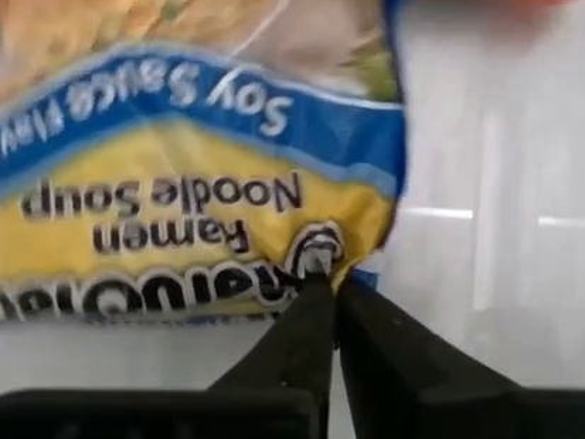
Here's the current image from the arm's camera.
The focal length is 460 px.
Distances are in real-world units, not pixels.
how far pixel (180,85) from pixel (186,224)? 1.2 inches
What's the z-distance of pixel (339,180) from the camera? 3.9 inches
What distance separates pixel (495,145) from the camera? 5.1 inches
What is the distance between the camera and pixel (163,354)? 5.2 inches
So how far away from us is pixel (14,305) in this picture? 3.9 inches
